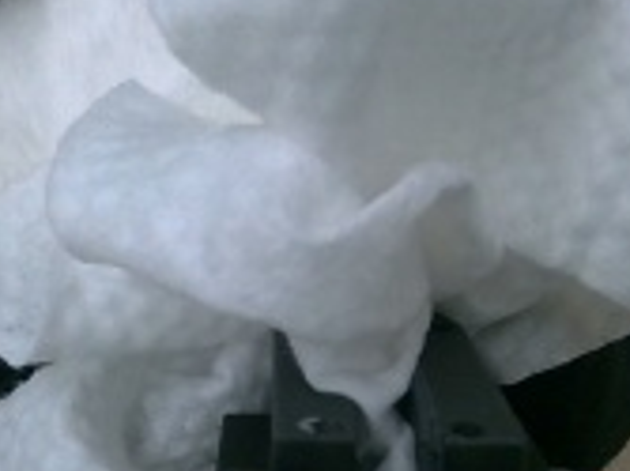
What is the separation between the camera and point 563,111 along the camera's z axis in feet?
0.303

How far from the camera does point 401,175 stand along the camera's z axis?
0.090 metres

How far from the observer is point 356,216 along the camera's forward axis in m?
0.087

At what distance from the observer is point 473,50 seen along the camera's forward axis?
0.285 ft

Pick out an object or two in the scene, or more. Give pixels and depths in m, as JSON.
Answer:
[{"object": "wipe", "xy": [386, 141], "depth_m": 0.089}]

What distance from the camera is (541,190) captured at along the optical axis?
0.312ft

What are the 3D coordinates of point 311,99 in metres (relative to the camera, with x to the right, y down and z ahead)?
(-0.001, -0.014, 0.085)

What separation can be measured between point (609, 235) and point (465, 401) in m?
0.028

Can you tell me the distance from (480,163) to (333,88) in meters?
0.020

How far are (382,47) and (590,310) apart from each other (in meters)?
0.052

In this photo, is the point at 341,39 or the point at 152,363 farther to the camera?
the point at 152,363

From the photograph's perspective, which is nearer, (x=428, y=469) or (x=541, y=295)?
(x=428, y=469)

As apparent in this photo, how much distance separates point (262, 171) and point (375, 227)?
0.013 m

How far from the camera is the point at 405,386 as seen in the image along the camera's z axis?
0.092 metres

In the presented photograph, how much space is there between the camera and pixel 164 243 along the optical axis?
0.086 meters

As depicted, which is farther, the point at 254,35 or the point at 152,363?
the point at 152,363

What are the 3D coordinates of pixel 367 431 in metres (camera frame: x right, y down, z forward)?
(0.006, 0.021, 0.088)

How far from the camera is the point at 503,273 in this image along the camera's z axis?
10.3 centimetres
